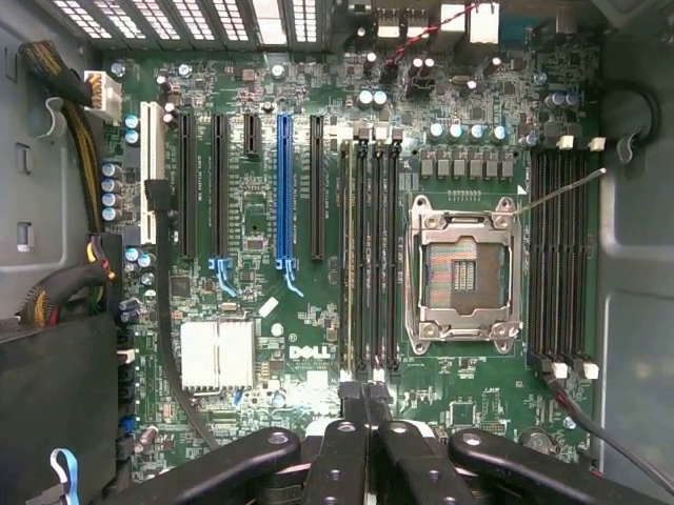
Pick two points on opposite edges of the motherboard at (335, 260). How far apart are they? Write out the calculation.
Physical size ≈ 30.2 cm
Edges: (125, 266), (595, 254)
Size in pixels = √((595 − 125)² + (266 − 254)²) = 470 px
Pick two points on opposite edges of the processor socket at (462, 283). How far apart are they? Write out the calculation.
Physical size ≈ 8.3 cm
Edges: (462, 211), (462, 340)
Size in pixels = 340 − 211 = 129 px
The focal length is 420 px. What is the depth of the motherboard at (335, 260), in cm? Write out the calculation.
Depth = focal length × physical size / size in pixels = 420 × 30.2 / 470 = 27.0 cm
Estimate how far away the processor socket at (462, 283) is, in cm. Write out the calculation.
Depth = focal length × physical size / size in pixels = 420 × 8.3 / 129 = 27.0 cm
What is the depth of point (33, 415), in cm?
17.2
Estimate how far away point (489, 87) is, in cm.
26.9
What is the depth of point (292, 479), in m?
0.10
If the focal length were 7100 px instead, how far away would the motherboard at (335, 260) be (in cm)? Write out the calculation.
Depth = focal length × physical size / size in pixels = 7100 × 30.2 / 470 = 456.2 cm
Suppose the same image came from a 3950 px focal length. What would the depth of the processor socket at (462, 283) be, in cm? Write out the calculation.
Depth = focal length × physical size / size in pixels = 3950 × 8.3 / 129 = 254.1 cm
